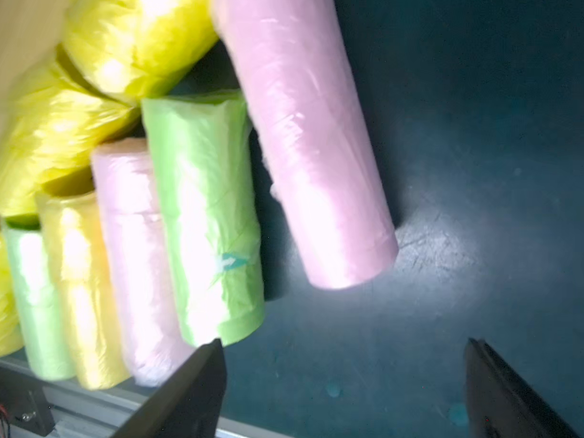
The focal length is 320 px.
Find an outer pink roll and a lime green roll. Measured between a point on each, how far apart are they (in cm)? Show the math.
Outer pink roll: at (276, 16), depth ≈ 13.2 cm
Lime green roll: at (196, 128), depth ≈ 16.3 cm
Offset in the image plane ≈ 6.0 cm
Depth offset = 16.3 - 13.2 = 3.1 cm
Distance = √(offset in the image plane² + depth offset²) = √(6.0² + 3.1²) = 6.8 cm
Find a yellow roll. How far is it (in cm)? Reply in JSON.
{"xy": [66, 118], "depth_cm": 17.6}
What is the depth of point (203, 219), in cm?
17.5
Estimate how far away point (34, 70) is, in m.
0.175
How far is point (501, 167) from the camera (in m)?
0.159
